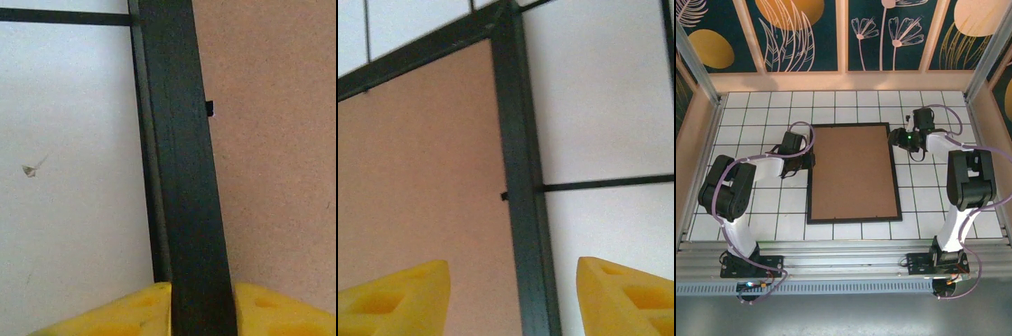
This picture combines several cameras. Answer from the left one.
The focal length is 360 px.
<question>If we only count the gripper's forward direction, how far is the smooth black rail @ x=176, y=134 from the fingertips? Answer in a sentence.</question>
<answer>For the fingertips to be even with the smooth black rail @ x=176, y=134, the arm must advance 18 millimeters.</answer>
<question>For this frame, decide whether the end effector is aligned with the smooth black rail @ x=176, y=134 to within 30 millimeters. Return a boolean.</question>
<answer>False</answer>
